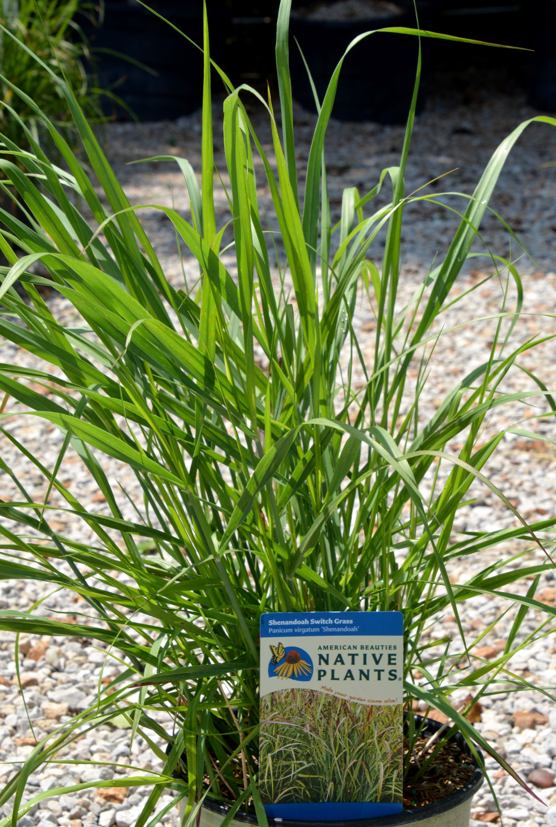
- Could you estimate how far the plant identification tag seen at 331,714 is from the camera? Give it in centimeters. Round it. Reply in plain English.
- The camera is separated from the plant identification tag seen at 331,714 by 83 centimeters.
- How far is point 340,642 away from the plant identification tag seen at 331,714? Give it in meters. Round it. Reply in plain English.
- The direct distance between point 340,642 and the plant identification tag seen at 331,714 works out to 0.05 meters.
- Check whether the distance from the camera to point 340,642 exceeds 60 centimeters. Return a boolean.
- True
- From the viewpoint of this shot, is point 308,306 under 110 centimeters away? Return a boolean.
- True
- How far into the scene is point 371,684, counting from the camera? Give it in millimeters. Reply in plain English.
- Measured from the camera, point 371,684 is 827 millimeters away.
